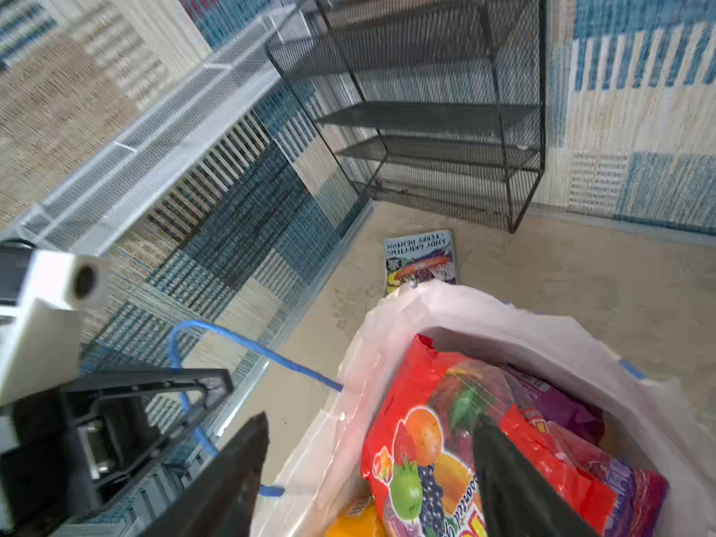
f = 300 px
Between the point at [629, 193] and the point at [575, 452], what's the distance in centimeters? The distance from the point at [629, 193] to the point at [575, 452] is 43.5 centimetres.
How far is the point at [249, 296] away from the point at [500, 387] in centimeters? The vector from the point at [249, 296] to the point at [500, 387] has a length of 53.3 centimetres.
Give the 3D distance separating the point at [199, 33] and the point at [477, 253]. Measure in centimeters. The real-world distance between the point at [199, 33] and the point at [477, 253] is approximately 55.2 centimetres.
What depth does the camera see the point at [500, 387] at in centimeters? The z-distance from the camera to the point at [500, 387] is 21.9 centimetres.
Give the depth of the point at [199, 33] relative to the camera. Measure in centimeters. The distance from the camera to the point at [199, 33] is 45.8 centimetres.
